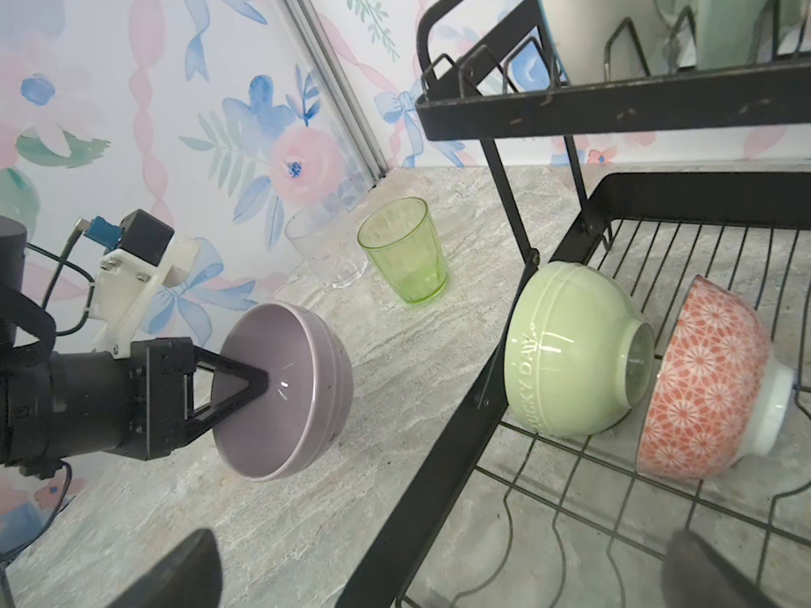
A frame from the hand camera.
With the gripper as reference, the pink-patterned bowl at pixel (724,387) sits to the right.
Counting only the direction the gripper points, the pale green ceramic bowl at pixel (582,340) is ahead of the jaw tips by 168 mm.
From the hand's current position, the pale green ceramic bowl at pixel (582,340) is to the right.
